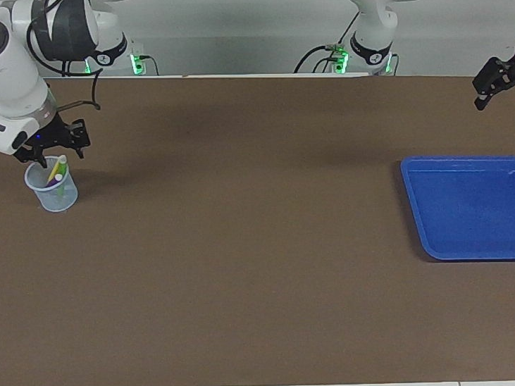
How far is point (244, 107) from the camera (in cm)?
118.1
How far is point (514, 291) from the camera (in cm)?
89.8
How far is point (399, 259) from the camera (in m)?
0.933
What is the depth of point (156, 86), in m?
1.220
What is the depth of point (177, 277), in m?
0.903
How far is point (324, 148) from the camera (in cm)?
110.5
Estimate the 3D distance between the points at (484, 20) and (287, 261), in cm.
158.7
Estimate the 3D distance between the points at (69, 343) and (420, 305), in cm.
69.4
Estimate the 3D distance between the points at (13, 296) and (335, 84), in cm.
95.6
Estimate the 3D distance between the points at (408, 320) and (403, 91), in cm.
63.7
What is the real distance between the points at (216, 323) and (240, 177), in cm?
34.8
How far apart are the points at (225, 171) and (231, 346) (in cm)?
40.3
